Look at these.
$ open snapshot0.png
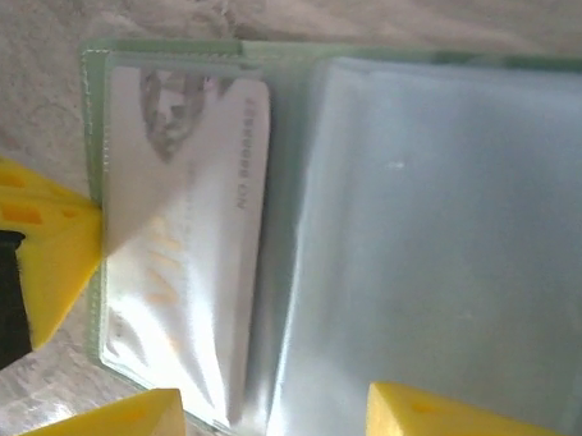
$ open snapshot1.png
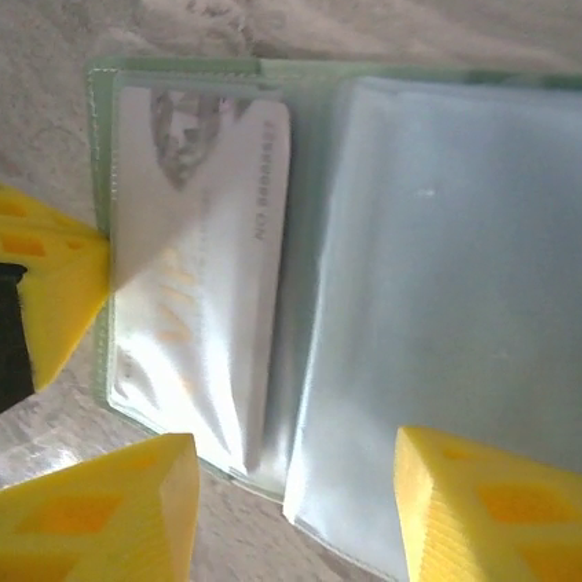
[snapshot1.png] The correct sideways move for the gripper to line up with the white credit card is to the left.
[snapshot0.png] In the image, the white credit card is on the left.
